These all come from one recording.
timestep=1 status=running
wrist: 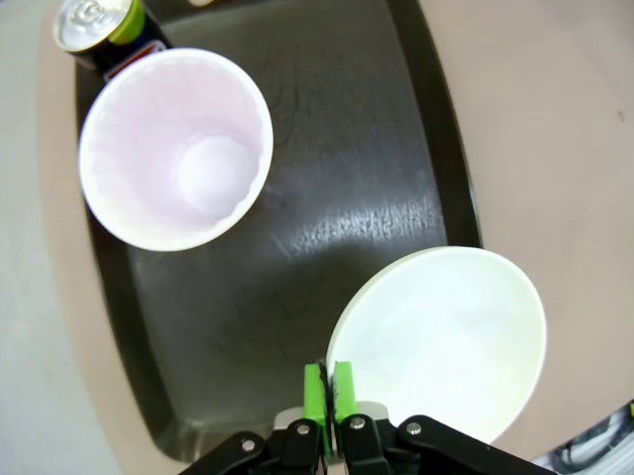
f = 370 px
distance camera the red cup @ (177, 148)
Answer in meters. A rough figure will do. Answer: 0.25
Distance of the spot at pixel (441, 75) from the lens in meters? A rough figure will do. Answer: 0.26
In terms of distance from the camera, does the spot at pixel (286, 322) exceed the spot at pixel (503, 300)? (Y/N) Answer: Y
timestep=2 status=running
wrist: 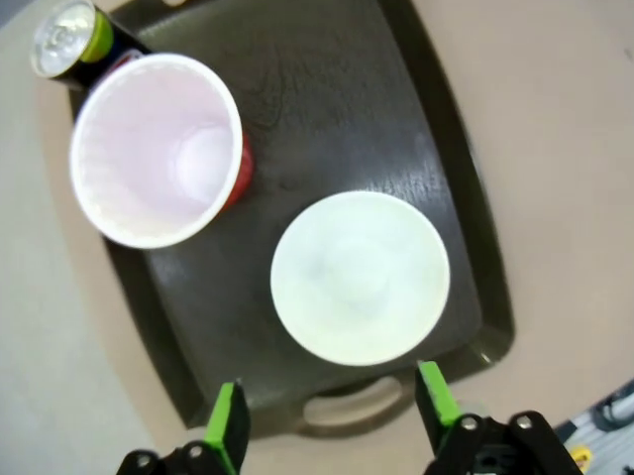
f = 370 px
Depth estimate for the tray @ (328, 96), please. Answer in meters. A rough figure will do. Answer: 0.26
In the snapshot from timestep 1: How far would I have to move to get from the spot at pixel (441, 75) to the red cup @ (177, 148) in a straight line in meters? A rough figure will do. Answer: 0.21
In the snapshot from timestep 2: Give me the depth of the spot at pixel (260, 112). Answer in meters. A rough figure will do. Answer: 0.26
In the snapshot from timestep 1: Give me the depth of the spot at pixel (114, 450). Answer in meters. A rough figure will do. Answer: 0.26
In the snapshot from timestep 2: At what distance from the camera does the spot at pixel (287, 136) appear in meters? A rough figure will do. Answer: 0.26
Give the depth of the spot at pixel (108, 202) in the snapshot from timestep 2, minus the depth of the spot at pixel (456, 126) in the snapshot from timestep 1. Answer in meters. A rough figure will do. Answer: -0.07
